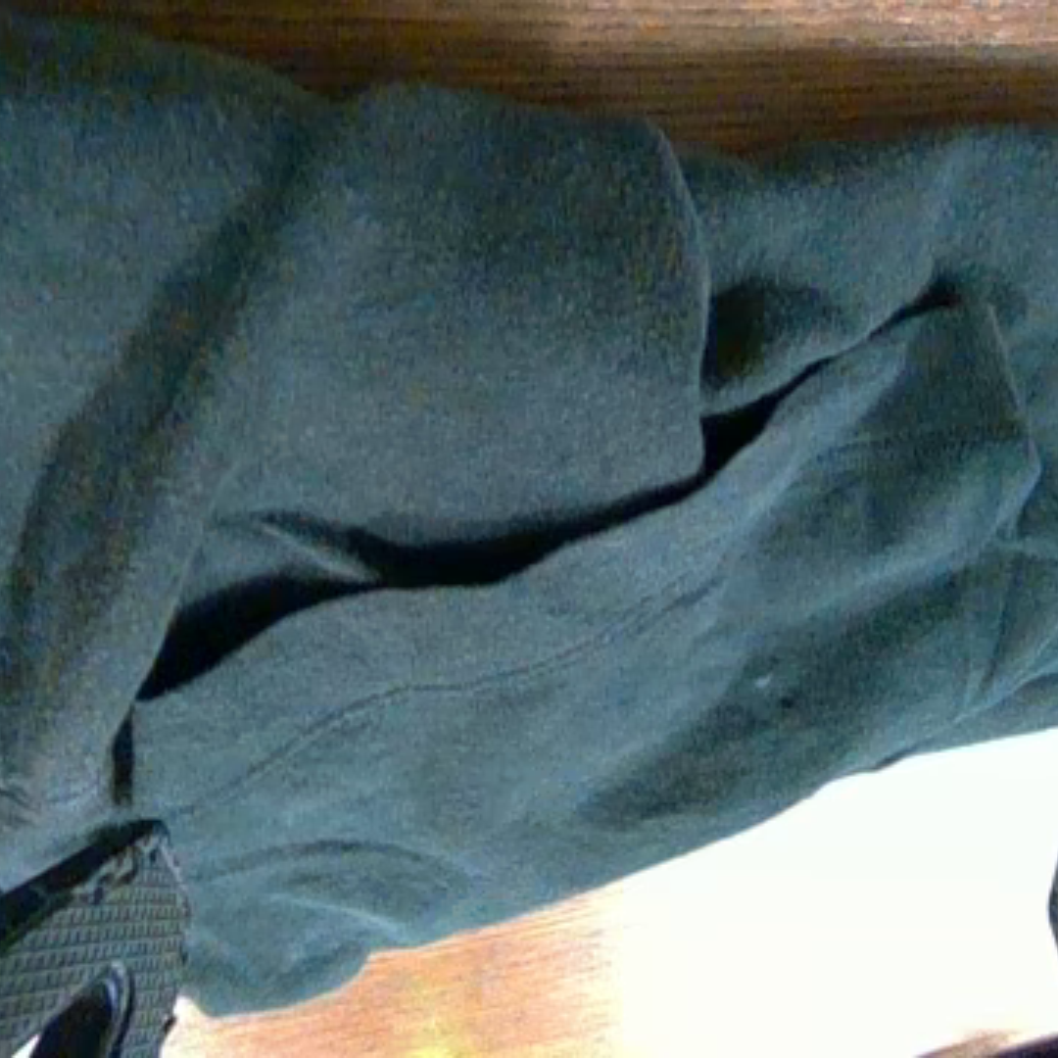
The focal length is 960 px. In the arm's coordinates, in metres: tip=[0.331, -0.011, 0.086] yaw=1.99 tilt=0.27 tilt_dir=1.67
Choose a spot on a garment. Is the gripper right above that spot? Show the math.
Garment: pixel (404, 483)
Going straight down, the gripper lands at: (506, 508)
Error right in the image: about -0.016 m
Error up in the image: about 0.007 m
Image right, in the arm's axes = (cos(yaw), sin(yaw)) = (cos(1.99), sin(1.99)) = (-0.407, 0.913)
Image up, in the arm's axes = (-sin(yaw), cos(yaw)) = (-0.913, -0.407)
Move = error right * image right + error up * image up = -0.016 * (-0.407, 0.913) + 0.007 * (-0.913, -0.407) = (0.000, -0.017) m
Goal = tip + move = (0.331, -0.011) + (0.000, -0.017) = (0.331, -0.028) m
Distance to move = sqrt(0.000^2 + (-0.017)^2) = 0.017 m
Lined up (within 0.02 m)? 0.017 < 0.02, so yes
